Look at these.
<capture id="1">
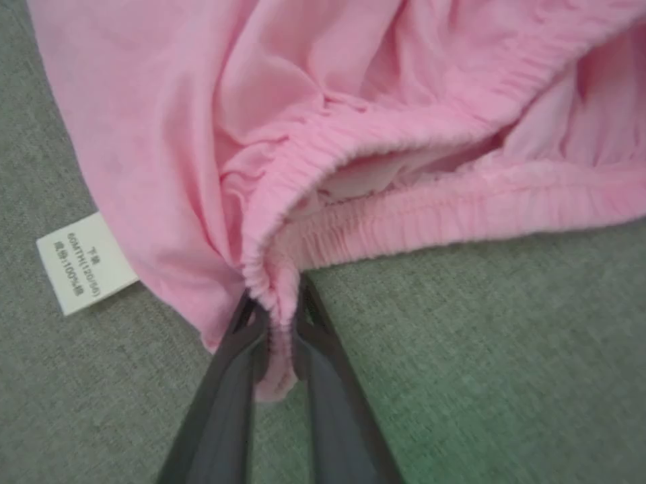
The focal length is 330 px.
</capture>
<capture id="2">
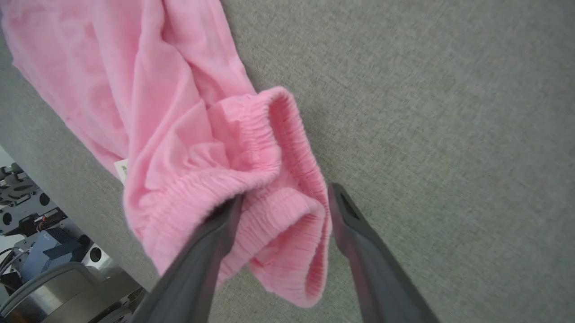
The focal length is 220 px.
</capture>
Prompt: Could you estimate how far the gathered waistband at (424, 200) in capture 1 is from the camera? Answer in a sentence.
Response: Measured from the camera, the gathered waistband at (424, 200) in capture 1 is 94mm away.

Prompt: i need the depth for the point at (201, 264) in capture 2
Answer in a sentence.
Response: The point at (201, 264) in capture 2 lies at roughly 66mm from the camera.

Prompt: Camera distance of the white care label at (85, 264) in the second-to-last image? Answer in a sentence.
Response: The range from the camera to the white care label at (85, 264) in the second-to-last image is 95mm.

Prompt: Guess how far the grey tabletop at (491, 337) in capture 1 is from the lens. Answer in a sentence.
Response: Seen from the camera, the grey tabletop at (491, 337) in capture 1 lies at a depth of 100mm.

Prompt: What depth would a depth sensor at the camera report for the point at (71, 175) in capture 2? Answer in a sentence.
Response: The point at (71, 175) in capture 2 sits 164mm from the camera.

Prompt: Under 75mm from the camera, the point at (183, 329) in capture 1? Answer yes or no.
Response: No.

